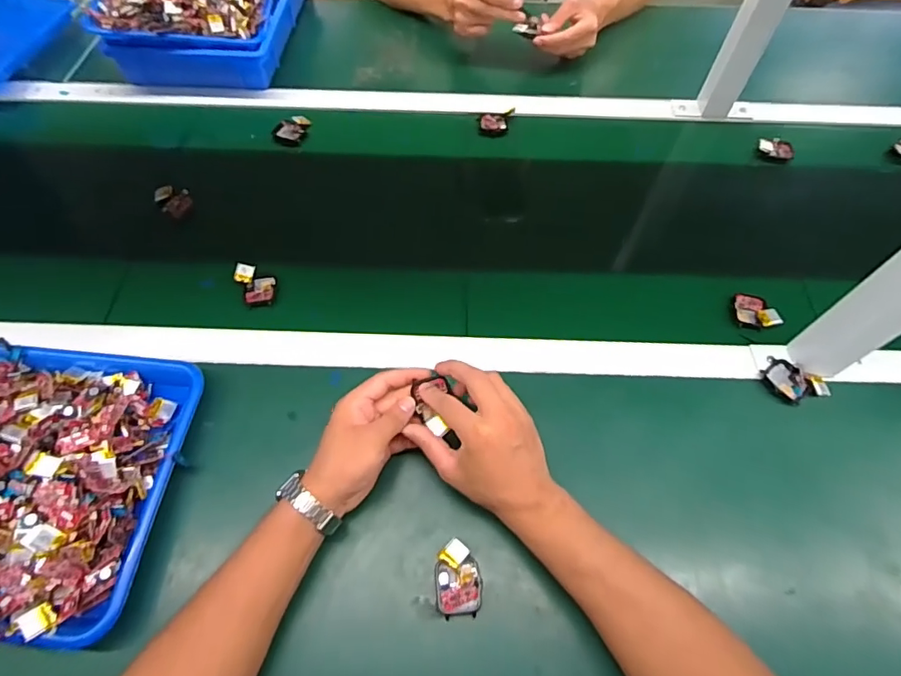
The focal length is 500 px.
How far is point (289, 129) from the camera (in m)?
0.727
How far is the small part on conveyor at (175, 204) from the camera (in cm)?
65.5
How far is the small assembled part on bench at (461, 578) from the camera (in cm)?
43.3
